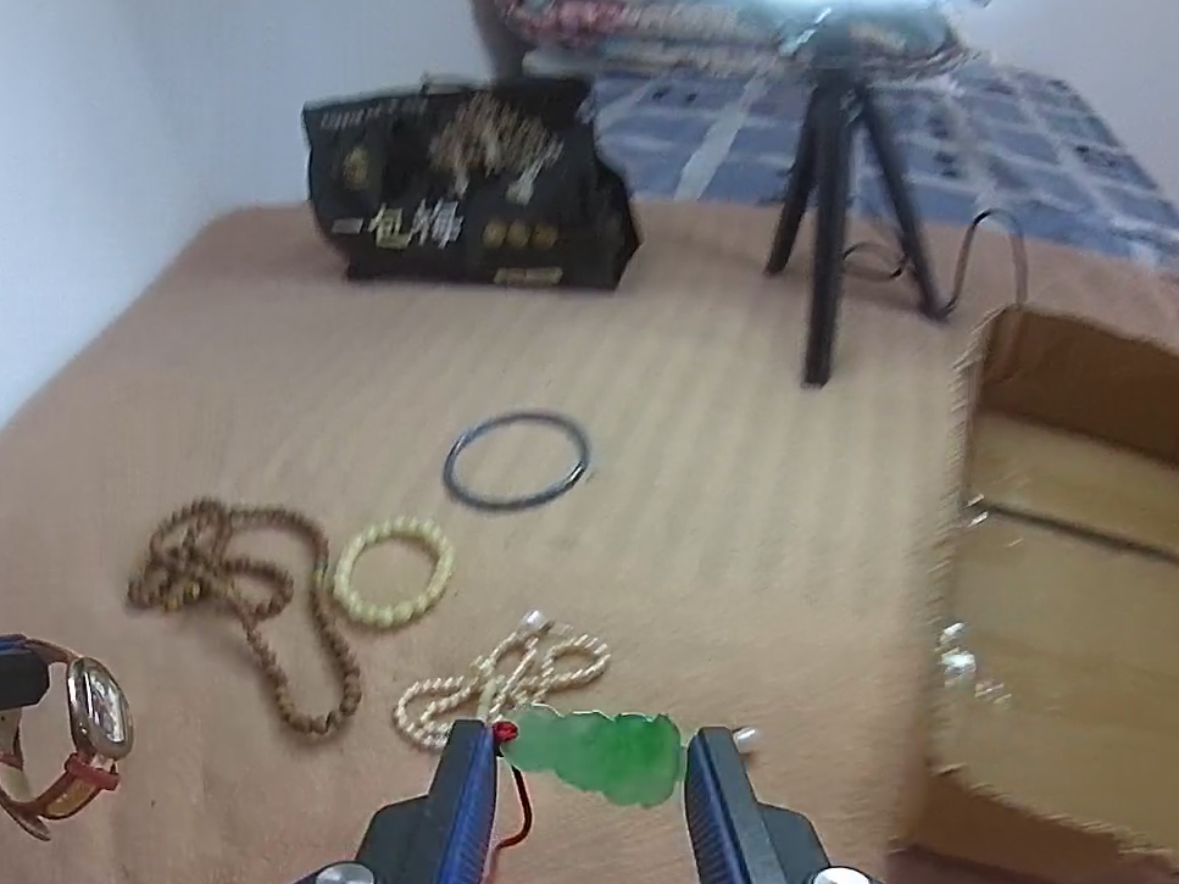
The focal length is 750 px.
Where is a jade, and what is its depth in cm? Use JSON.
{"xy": [624, 757], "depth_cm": 12.3}
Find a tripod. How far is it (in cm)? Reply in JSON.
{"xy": [841, 109], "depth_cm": 32.7}
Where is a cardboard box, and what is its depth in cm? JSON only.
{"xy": [1154, 713], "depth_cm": 21.7}
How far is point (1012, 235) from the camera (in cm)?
48.8
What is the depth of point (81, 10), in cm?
42.5
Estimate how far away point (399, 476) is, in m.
0.369
